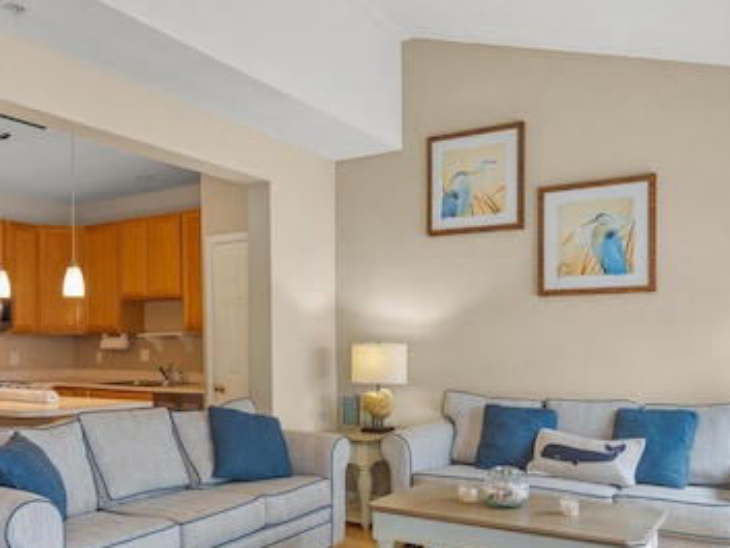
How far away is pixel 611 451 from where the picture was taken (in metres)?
3.87

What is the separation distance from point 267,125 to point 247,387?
1837 mm

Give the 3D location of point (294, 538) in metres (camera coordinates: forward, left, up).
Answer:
(3.76, 0.37, -1.37)

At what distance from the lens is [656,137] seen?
4484mm

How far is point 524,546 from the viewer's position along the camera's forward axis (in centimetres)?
288

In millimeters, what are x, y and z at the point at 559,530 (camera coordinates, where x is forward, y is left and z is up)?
(2787, -739, -979)

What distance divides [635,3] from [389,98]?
1.86m

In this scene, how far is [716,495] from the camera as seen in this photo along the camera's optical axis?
12.0 feet

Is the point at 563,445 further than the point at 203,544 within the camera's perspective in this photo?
Yes

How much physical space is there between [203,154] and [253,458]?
183 centimetres

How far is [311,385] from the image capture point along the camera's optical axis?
532 centimetres

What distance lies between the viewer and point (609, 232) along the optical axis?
15.0 feet

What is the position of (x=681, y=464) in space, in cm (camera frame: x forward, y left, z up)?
(382, -163, -99)

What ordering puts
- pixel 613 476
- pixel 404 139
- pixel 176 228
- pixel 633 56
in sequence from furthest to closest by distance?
1. pixel 176 228
2. pixel 404 139
3. pixel 633 56
4. pixel 613 476

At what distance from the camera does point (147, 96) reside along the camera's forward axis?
4.16 m

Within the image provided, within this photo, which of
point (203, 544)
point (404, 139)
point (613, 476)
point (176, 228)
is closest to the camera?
point (203, 544)

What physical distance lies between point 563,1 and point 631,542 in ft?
8.64

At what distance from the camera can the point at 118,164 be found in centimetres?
607

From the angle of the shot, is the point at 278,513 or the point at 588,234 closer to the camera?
the point at 278,513

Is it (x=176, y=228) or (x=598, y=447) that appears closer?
(x=598, y=447)

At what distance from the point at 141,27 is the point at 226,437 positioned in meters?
2.09

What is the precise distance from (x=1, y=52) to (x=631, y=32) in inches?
123

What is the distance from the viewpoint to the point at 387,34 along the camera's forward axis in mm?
5081
